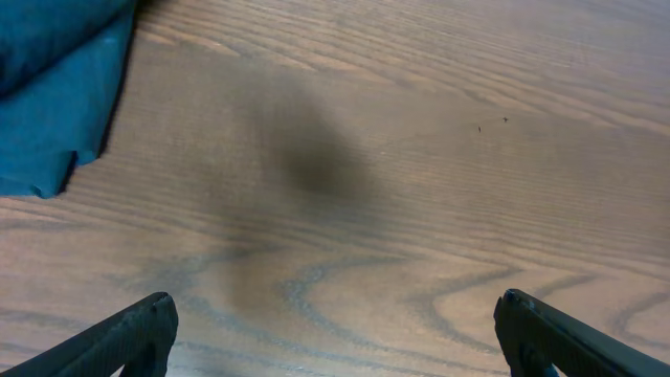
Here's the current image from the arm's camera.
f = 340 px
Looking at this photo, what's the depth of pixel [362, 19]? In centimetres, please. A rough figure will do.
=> About 38 cm.
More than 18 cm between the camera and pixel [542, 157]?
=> Yes.
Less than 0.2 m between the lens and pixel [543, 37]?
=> No.
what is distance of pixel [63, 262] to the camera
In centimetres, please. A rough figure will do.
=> About 24 cm.
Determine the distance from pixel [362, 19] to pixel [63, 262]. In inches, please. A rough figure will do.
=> About 14 in.
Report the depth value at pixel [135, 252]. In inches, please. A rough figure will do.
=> About 10 in.
